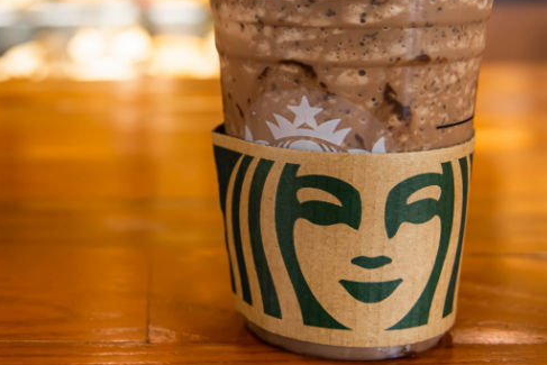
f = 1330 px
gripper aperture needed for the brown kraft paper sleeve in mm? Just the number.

75

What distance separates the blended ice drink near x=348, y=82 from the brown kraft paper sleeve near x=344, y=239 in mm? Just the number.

50

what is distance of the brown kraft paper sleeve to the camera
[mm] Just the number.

416

